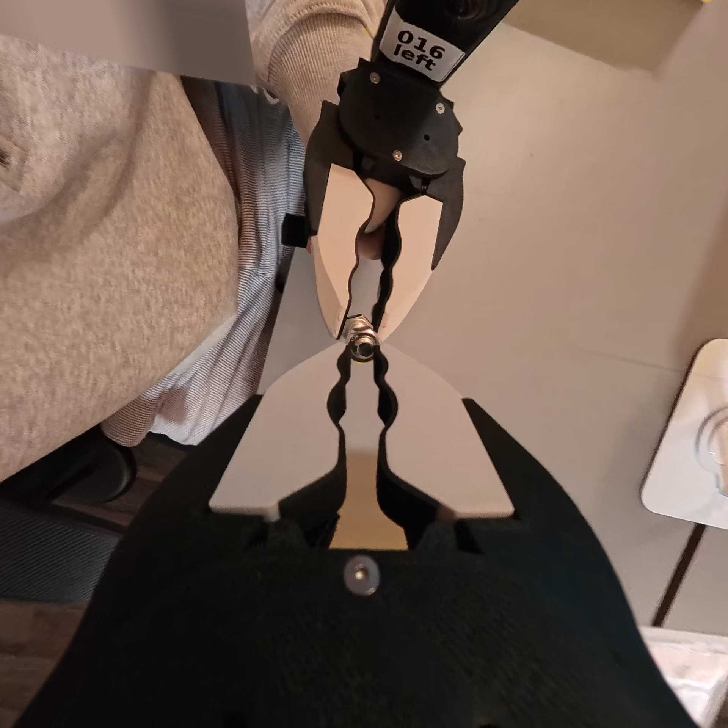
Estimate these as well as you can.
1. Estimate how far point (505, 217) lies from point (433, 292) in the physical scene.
Roughly 10.7 centimetres.
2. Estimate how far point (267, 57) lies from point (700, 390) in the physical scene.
Roughly 55.2 centimetres.
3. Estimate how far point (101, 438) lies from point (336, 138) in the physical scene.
Roughly 48.8 centimetres.
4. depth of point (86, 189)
Roughly 20.5 centimetres.
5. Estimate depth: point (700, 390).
Roughly 36.8 centimetres.
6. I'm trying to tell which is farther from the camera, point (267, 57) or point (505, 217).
Point (505, 217).
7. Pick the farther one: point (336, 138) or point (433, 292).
Point (433, 292).
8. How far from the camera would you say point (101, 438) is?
Roughly 42.3 centimetres.
